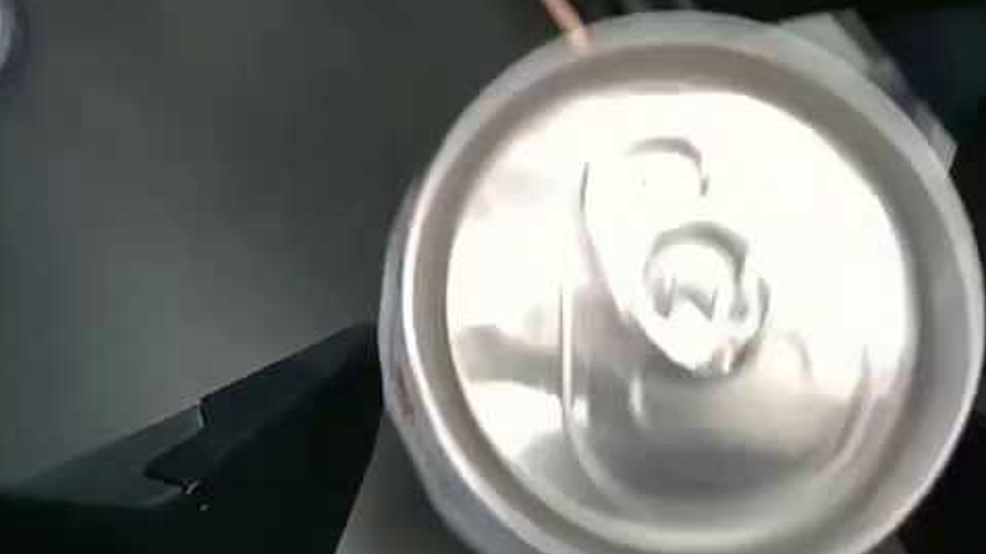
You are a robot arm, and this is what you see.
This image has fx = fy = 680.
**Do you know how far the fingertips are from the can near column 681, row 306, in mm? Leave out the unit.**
39

